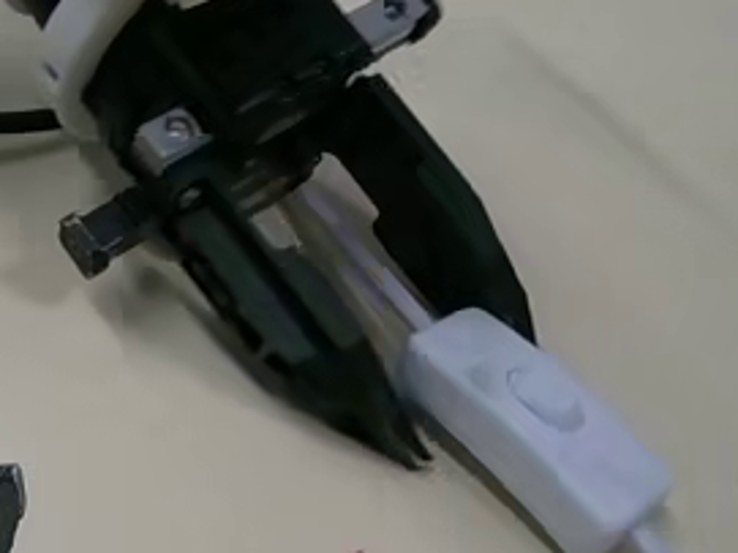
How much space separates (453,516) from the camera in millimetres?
236

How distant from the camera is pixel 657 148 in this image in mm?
339

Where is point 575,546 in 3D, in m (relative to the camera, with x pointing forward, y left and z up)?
(0.221, -0.043, -0.056)

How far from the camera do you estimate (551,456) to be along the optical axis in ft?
0.726

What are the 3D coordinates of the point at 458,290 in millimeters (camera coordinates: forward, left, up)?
(254, -21, -4)

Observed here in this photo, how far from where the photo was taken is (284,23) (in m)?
0.244

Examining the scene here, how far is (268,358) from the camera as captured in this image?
231 millimetres

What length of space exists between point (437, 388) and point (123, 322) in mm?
83

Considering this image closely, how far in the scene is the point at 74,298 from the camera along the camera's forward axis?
268mm

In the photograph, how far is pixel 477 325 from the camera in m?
0.243

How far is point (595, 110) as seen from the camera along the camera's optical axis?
1.142 ft

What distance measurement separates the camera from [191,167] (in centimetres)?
23.2

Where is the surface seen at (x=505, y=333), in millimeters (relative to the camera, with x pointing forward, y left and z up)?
(242, -30, -13)
